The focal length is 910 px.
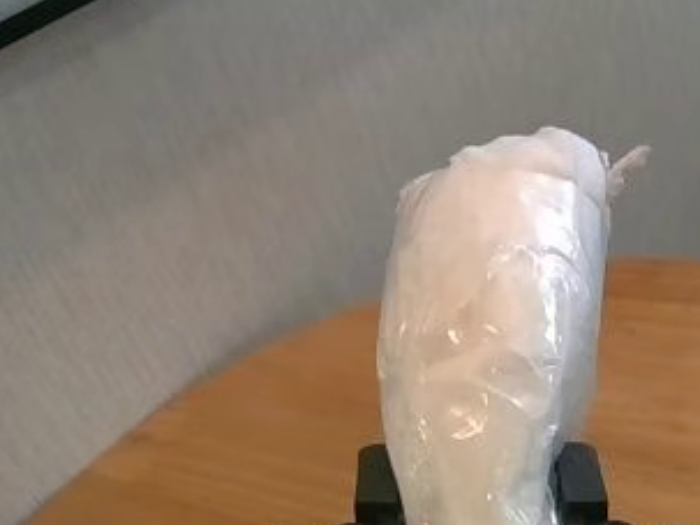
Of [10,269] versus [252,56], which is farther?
[252,56]

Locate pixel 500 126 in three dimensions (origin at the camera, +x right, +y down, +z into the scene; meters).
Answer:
(0.121, -0.109, 0.716)

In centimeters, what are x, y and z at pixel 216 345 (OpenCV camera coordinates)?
(-8.4, 5.2, 58.9)

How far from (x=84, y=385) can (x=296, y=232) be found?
16.5 centimetres

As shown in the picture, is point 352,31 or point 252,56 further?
point 352,31

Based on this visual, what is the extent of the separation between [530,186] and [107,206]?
1.246ft

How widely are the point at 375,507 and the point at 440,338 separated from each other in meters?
0.03

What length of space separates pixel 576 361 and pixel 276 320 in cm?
46.0

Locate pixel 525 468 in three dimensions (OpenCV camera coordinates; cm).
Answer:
(3.0, 3.5, 15.2)

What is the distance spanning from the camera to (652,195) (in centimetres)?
89.3

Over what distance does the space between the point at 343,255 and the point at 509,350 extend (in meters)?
0.48

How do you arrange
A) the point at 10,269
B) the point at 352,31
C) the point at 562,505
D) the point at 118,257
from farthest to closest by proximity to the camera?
1. the point at 352,31
2. the point at 118,257
3. the point at 10,269
4. the point at 562,505

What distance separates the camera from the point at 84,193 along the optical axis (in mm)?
506

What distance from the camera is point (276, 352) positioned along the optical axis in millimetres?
576

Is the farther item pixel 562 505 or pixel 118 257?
pixel 118 257

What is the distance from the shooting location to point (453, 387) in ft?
0.52

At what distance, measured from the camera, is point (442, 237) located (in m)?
0.18

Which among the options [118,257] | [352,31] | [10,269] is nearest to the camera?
[10,269]

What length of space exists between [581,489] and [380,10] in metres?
0.50

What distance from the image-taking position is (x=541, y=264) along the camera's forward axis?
0.17m

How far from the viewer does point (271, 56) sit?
22.11 inches

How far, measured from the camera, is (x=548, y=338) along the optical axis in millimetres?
161

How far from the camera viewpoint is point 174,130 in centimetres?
53.2
